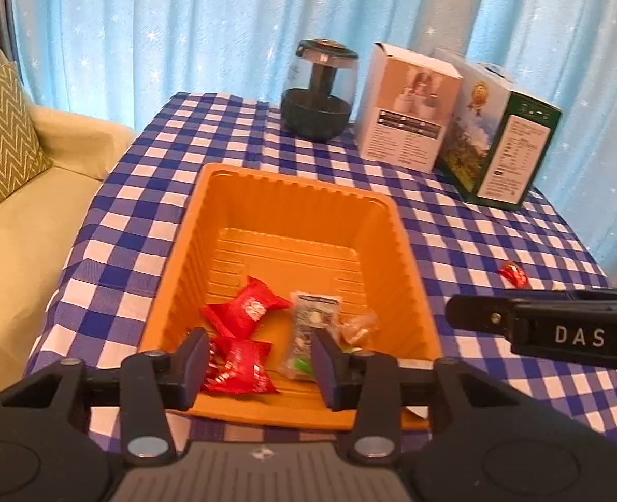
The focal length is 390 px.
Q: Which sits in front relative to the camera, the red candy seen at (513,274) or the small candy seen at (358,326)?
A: It looks like the small candy is nearer.
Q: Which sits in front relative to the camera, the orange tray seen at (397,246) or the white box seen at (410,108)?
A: It looks like the orange tray is nearer.
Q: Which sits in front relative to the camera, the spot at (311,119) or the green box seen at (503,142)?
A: It looks like the green box seen at (503,142) is nearer.
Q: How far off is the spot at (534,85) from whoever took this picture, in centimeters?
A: The camera is 73.3 centimeters from the spot at (534,85).
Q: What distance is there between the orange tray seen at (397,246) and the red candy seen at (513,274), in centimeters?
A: It's about 21.9 centimeters.
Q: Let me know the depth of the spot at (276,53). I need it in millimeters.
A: Roughly 841 millimeters.
